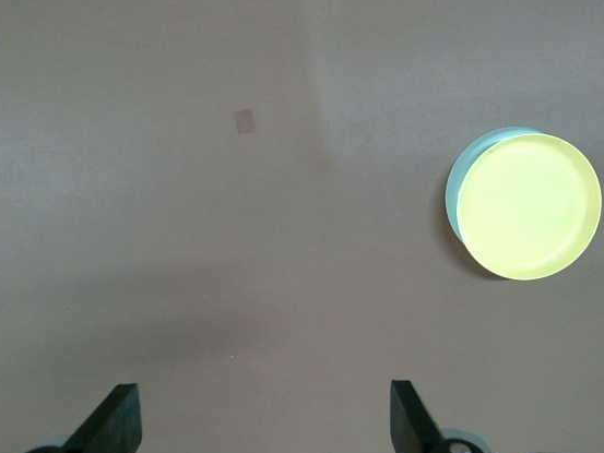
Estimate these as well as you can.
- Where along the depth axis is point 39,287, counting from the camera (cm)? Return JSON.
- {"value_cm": 56.5}
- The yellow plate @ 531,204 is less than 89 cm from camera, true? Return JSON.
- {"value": true}
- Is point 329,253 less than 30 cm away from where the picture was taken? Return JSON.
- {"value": false}
